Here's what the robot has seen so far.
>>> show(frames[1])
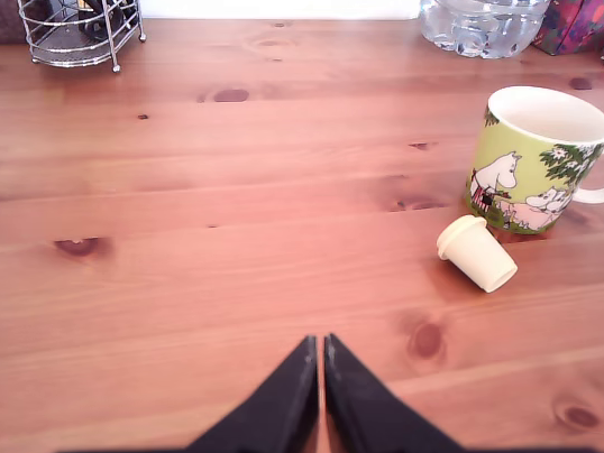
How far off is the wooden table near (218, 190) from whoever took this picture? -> 386 millimetres
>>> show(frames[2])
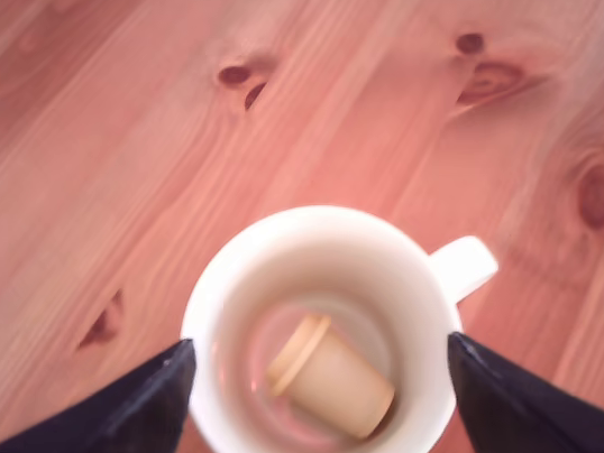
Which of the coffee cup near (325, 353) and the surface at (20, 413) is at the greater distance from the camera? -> the surface at (20, 413)
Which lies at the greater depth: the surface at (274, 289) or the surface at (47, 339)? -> the surface at (47, 339)
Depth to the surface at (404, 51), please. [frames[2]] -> 281 millimetres
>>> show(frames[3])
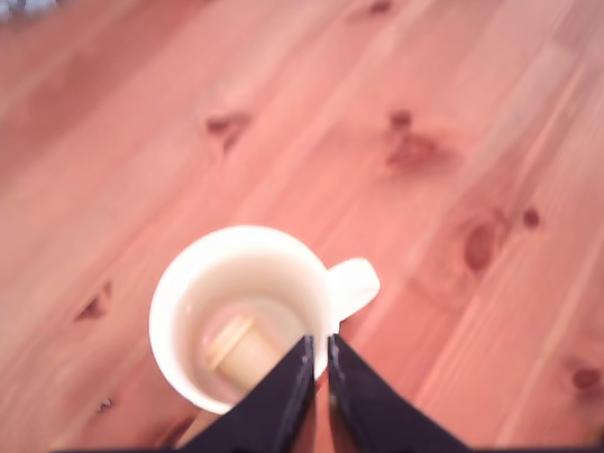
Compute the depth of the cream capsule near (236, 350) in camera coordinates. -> 257 millimetres
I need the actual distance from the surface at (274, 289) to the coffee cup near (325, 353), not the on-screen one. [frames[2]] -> 30 millimetres
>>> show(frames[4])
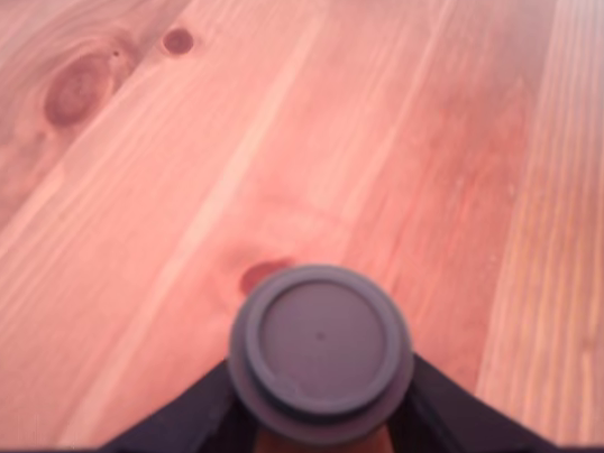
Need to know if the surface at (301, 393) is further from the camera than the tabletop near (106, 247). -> no
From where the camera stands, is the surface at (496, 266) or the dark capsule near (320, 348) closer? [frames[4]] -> the dark capsule near (320, 348)
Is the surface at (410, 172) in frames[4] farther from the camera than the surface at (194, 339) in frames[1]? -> no
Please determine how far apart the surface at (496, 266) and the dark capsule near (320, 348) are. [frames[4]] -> 88 millimetres
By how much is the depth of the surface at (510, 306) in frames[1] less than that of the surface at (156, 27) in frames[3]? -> 73 millimetres
